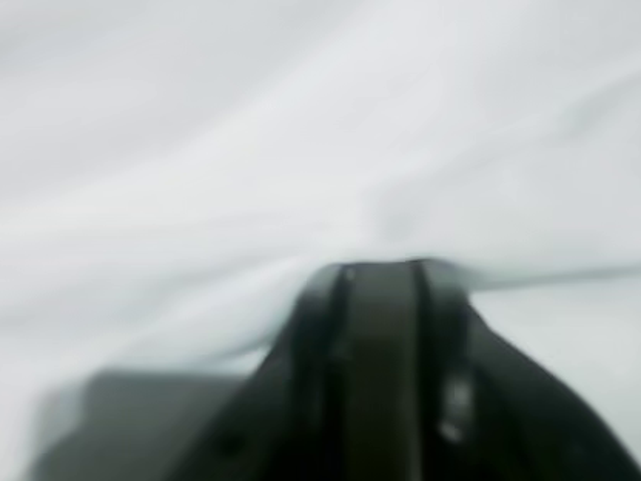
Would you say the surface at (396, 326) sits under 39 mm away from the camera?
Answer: no
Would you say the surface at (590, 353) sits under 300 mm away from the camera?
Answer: yes
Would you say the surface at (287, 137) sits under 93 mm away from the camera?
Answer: no
